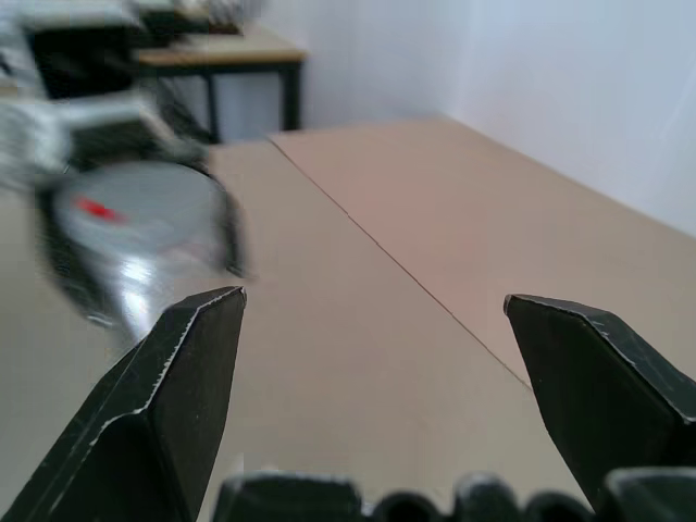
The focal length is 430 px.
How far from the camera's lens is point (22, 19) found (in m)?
0.149

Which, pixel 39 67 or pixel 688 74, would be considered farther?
pixel 688 74

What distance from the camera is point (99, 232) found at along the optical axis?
13.7 cm

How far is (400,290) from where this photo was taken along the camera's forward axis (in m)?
0.432

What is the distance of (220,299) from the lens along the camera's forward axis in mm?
86

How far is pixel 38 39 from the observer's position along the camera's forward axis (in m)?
0.149

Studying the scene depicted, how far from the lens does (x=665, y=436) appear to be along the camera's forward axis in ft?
0.192

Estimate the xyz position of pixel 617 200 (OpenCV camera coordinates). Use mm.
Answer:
(422, -93, 652)

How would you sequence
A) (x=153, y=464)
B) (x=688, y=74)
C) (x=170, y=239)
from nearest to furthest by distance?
(x=153, y=464) → (x=170, y=239) → (x=688, y=74)

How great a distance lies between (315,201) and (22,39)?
42.3 centimetres

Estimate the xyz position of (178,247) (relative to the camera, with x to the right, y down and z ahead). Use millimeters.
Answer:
(-53, -5, 139)

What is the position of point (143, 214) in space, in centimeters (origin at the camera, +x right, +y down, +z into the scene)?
(-6.7, -1.6, 14.3)

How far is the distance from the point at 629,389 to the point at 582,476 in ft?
0.071

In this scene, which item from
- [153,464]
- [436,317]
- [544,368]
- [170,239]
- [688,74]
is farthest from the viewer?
[688,74]

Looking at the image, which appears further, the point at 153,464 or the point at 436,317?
the point at 436,317

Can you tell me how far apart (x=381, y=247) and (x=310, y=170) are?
0.217 m

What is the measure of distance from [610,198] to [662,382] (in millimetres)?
707

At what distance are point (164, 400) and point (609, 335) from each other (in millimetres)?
70

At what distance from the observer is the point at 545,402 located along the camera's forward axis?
8.7 cm

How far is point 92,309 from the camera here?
14.2 cm

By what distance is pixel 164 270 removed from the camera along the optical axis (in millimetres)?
137

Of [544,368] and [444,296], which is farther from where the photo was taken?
[444,296]

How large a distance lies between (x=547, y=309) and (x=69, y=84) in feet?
0.597
